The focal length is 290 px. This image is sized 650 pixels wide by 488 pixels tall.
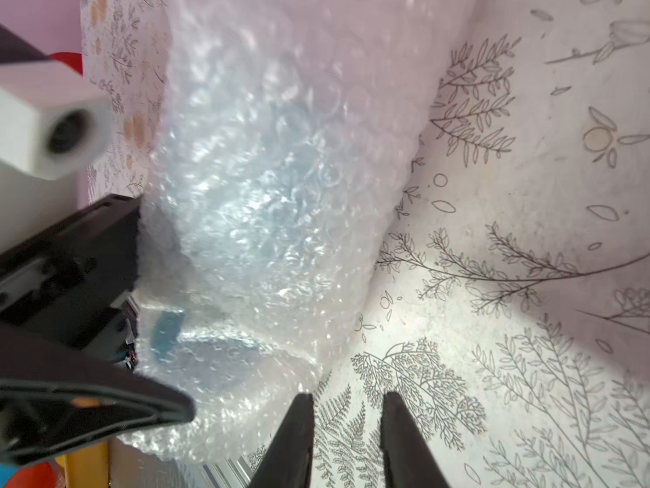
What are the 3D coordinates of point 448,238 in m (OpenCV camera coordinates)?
(0.058, -0.002, 0.133)

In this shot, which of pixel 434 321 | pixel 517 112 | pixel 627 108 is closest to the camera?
pixel 627 108

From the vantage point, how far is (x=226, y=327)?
0.155m

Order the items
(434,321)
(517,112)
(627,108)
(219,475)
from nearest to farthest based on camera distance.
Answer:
1. (627,108)
2. (517,112)
3. (434,321)
4. (219,475)

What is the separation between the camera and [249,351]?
0.158 metres

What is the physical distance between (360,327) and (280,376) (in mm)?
51

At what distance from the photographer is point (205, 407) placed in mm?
148

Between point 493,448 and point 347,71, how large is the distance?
157mm

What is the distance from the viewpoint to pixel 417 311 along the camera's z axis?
0.148 metres

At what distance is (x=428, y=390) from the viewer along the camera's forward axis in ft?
0.486

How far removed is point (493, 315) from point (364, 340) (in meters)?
0.074

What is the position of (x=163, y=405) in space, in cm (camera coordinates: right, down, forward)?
(-6.0, 5.7, 11.5)

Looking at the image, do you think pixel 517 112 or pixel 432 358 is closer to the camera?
pixel 517 112

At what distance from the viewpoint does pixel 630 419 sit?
97mm

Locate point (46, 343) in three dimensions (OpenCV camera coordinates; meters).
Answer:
(-0.092, 0.031, 0.104)

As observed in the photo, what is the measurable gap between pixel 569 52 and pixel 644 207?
0.183ft

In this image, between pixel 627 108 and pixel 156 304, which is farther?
pixel 156 304

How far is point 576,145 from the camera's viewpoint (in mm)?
99

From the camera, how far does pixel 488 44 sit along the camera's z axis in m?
0.115

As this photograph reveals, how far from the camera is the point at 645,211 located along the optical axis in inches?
3.50

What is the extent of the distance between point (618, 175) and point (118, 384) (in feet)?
0.611

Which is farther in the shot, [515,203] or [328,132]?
[515,203]
